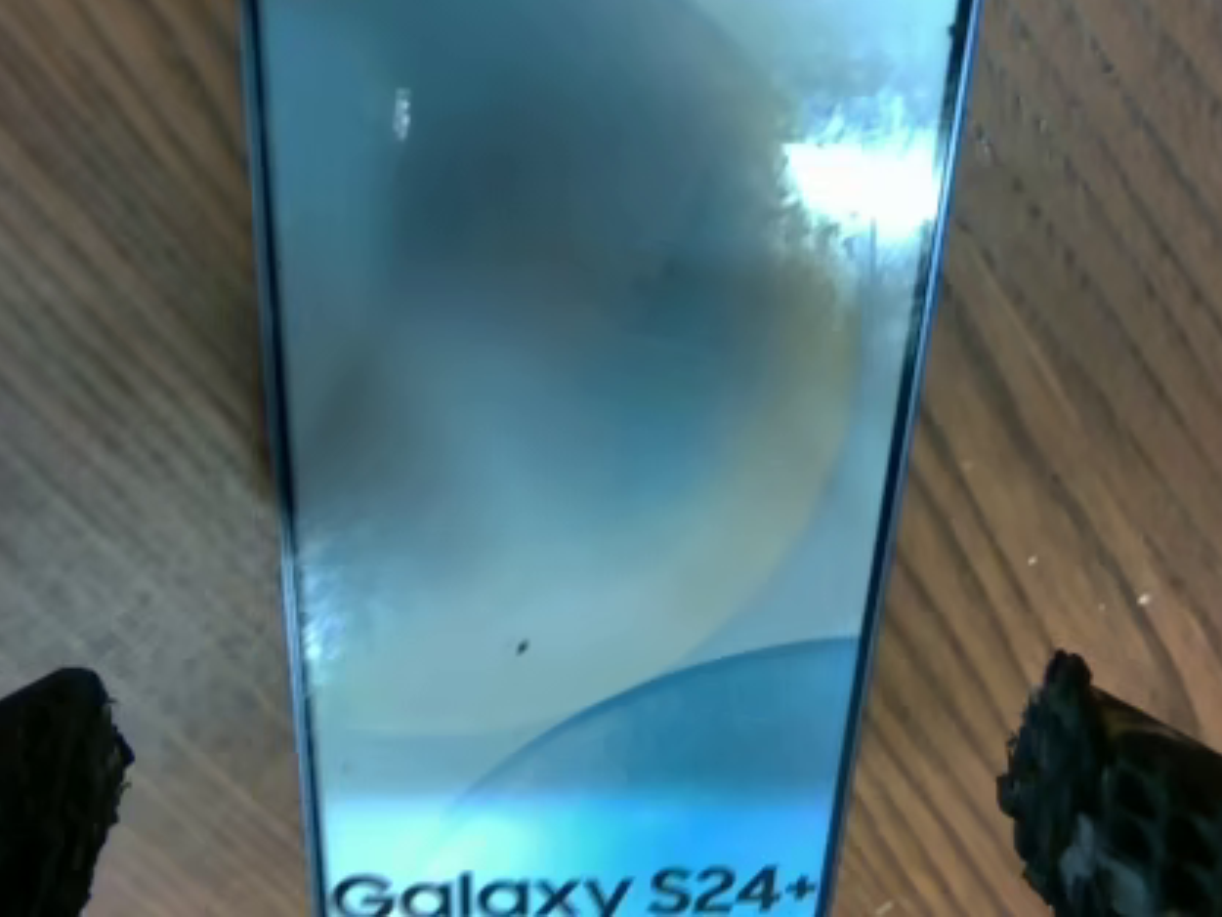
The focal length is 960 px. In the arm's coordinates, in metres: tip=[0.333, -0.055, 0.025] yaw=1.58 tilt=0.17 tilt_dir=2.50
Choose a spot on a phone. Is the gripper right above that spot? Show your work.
Phone: pixel (611, 65)
Where the gripper would land: (554, 597)
Offset right in the image ≈ 0.006 m
Offset up in the image ≈ 0.063 m
Image right, in the arm's axes = (cos(yaw), sin(yaw)) = (cos(1.58), sin(1.58)) = (-0.009, 1.000)
Image up, in the arm's axes = (-sin(yaw), cos(yaw)) = (-1.000, -0.009)
Move = offset right · image right + offset up · image up = 0.006 · (-0.009, 1.000) + 0.063 · (-1.000, -0.009) = (-0.063, 0.005) m
New position = tip + move = (0.333, -0.055) + (-0.063, 0.005) = (0.270, -0.050) m
Length of the move = √((-0.063)² + 0.005²) = 0.063 m
Lined up (within 0.02 m)? 0.063 ≥ 0.02, so no
